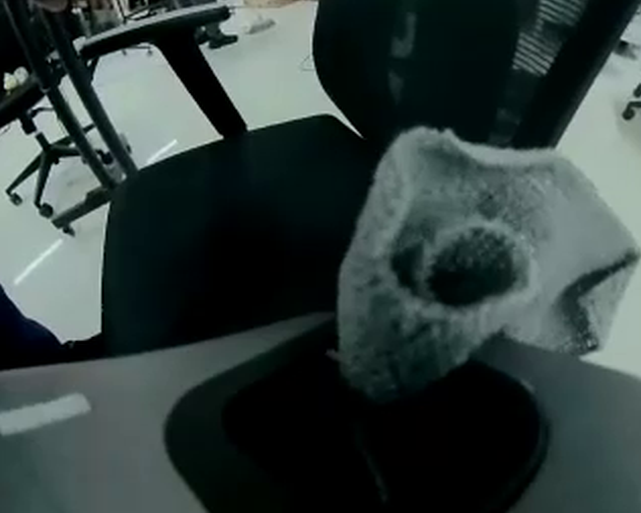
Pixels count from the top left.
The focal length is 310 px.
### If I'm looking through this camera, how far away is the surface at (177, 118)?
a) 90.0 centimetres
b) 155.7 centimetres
b)

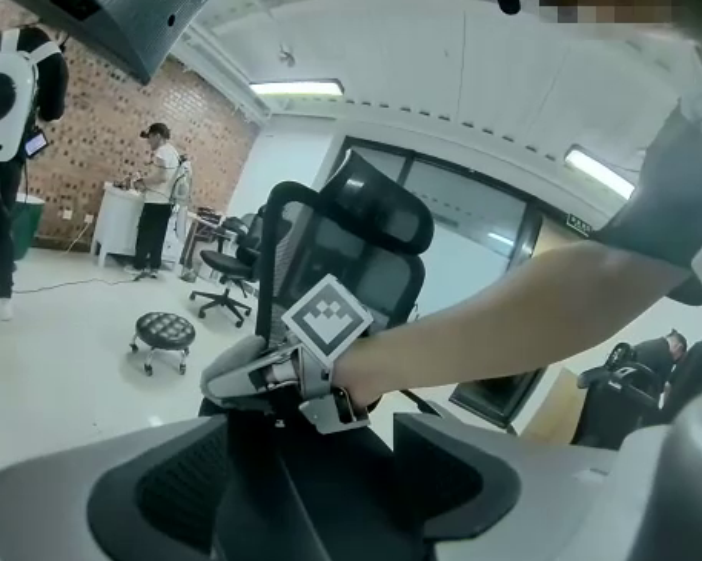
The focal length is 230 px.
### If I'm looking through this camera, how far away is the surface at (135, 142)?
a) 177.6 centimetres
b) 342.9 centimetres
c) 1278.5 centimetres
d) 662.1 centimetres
a)

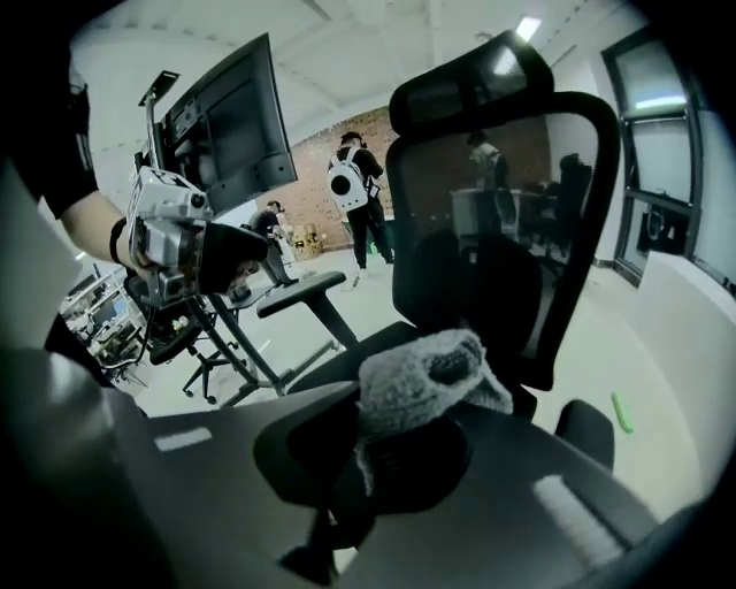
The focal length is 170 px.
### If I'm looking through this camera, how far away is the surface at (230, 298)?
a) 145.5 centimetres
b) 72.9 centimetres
b)

